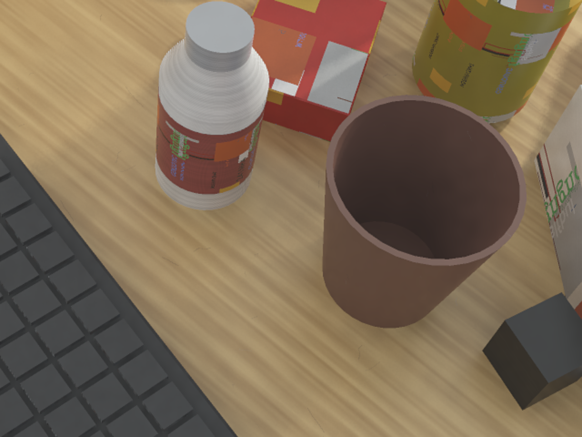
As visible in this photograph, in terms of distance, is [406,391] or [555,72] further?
[555,72]

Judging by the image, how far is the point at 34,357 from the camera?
1.420ft

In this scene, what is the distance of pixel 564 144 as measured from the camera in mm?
514

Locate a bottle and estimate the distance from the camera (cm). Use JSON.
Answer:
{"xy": [210, 108], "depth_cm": 43.9}

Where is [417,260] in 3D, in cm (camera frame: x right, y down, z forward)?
(5.2, 1.7, 40.3)

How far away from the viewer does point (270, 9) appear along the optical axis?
1.798ft

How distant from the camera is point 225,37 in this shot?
16.67 inches

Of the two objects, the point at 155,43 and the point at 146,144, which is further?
the point at 155,43

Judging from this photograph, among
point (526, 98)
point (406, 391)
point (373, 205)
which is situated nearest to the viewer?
point (406, 391)

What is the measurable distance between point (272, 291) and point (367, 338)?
5.3 centimetres

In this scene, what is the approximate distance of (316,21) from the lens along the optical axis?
1.799 feet

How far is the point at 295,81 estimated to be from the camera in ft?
1.716

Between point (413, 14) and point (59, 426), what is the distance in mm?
332

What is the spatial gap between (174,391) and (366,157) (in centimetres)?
14.2

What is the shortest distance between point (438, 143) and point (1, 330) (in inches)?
8.66

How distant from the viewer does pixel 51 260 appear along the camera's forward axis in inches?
18.07

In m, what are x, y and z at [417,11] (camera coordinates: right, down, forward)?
(0.078, -0.128, 0.603)

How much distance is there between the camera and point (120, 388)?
1.414 ft

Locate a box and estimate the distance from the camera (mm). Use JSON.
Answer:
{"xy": [314, 59], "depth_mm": 533}
